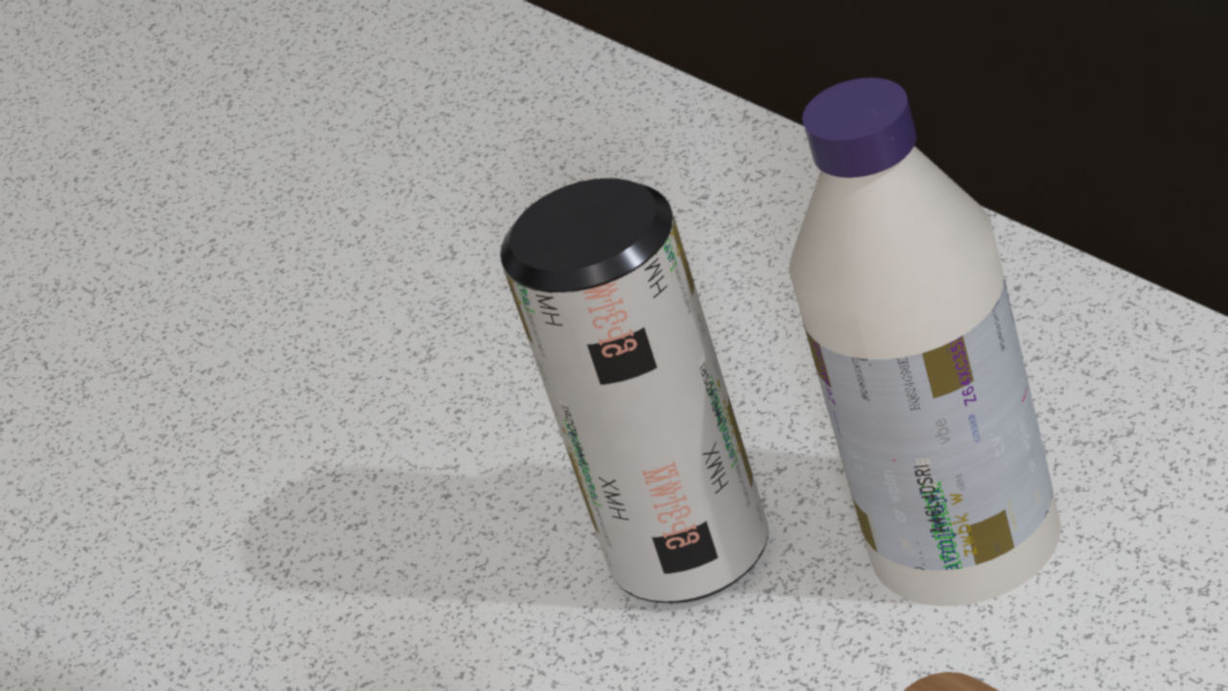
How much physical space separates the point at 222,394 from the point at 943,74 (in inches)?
13.35

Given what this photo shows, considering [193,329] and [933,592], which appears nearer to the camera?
[933,592]

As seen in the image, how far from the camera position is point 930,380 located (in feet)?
2.920

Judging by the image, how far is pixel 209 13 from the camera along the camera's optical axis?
136.1 cm

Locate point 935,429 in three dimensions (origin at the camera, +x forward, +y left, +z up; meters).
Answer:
(0.901, -0.094, -0.024)

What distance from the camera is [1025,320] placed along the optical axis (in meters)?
1.044

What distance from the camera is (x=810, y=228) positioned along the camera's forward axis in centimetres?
88.7

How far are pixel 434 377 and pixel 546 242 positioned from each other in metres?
0.202

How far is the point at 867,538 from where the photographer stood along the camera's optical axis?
3.120ft

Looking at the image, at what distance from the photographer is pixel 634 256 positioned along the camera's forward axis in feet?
2.948

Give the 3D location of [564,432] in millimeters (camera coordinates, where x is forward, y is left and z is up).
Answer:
(946, 15, -27)

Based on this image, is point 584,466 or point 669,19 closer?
point 584,466

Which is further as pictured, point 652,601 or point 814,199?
point 652,601

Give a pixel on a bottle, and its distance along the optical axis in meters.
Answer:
(918, 359), 0.885 meters

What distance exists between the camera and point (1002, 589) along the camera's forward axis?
37.03 inches

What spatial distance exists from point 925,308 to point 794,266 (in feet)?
0.144

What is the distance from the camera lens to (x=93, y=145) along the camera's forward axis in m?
1.297

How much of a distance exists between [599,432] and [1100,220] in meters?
0.377
